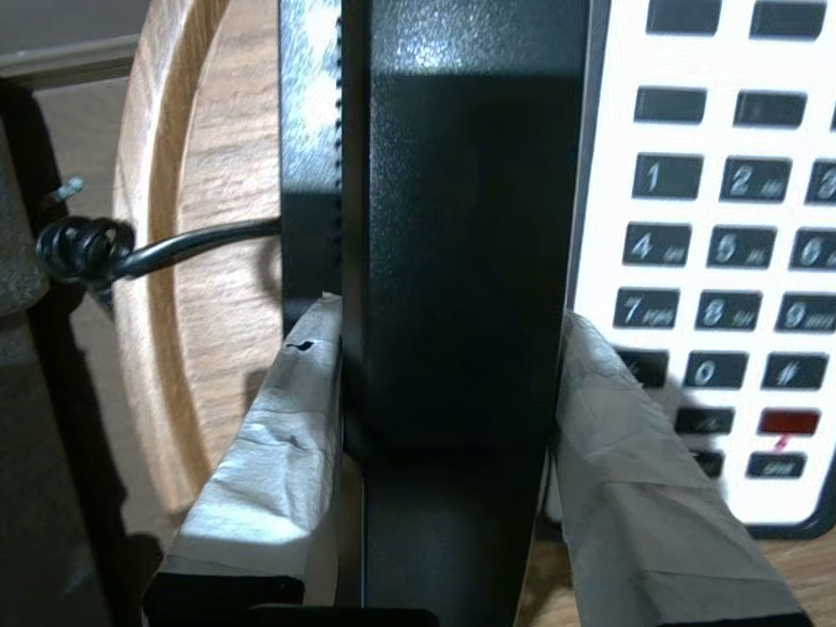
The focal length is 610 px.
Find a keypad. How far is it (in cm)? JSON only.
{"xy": [736, 237], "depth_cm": 14.1}
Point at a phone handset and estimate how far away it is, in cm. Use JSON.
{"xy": [455, 256], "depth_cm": 10.9}
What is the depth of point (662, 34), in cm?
12.7
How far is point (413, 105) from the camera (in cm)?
10.3
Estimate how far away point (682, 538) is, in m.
0.08
